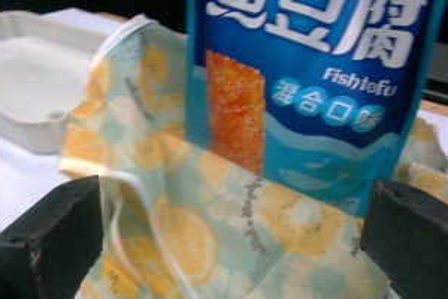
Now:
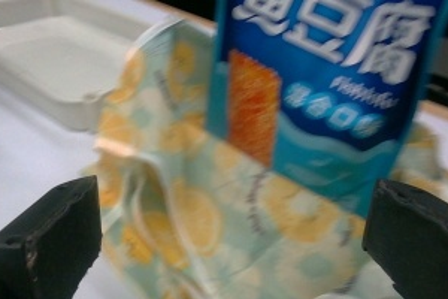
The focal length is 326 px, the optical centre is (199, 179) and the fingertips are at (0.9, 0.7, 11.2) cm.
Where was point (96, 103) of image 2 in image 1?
[63, 122]
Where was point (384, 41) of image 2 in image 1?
[376, 24]
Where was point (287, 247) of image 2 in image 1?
[293, 263]
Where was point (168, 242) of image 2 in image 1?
[155, 271]
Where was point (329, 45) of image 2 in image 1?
[317, 33]
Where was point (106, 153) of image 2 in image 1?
[76, 174]
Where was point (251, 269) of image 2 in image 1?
[255, 294]
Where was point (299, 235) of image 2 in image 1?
[305, 248]
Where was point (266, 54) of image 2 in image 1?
[247, 50]
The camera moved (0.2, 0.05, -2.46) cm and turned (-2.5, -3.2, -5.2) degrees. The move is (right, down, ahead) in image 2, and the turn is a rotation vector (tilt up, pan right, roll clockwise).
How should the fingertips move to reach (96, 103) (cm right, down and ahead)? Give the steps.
Match in image 1: (63, 122)
Lens distortion: small
With the camera's turn undone = (63, 122) rotated by (2.5, 3.2, 5.2) degrees = (89, 97)
Shift in x = 89 − 96 = -7 px, too small to triangulate
Depth ≈ 29.7 cm
Right of the camera = (x − centre x) × depth ÷ focal length = (96 − 199) × 29.7 ÷ 326 = -9.4 cm
Down from the camera = (y − centre y) × depth ÷ focal length = (103 − 179) × 29.7 ÷ 326 = -6.9 cm
Offset = (right, down, depth) − fingertips = (-9.4, -6.9, 29.7) − (0.9, 0.7, 11.2) = (-10.3, -7.6, 18.5) cm
Between the fingers? no
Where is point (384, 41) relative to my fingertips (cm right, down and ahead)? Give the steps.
Match in image 1: (376, 24)
Lens distortion: small
With the camera's turn undone = (376, 24) rotated by (2.5, 3.2, 5.2) degrees = (419, 19)
Shift in x = 419 − 384 = 35 px
Pixels from centre = 419 − 199 = 220 px
Depth = (focal length × move right − pixels from centre × move ahead) ÷ shift = (326 × 0.2 − 220 × (-2.46)) ÷ 35 = (65.2 − (-541.2)) ÷ 35 = 606.4 ÷ 35 = 17.3 cm
Right of the camera = (x − centre x) × depth ÷ focal length = (384 − 199) × 17.3 ÷ 326 = 9.8 cm
Down from the camera = (y − centre y) × depth ÷ focal length = (41 − 179) × 17.3 ÷ 326 = -7.3 cm
Offset = (right, down, depth) − fingertips = (9.8, -7.3, 17.3) − (0.9, 0.7, 11.2) = (8.9, -8.0, 6.1) cm
Between the fingers? no
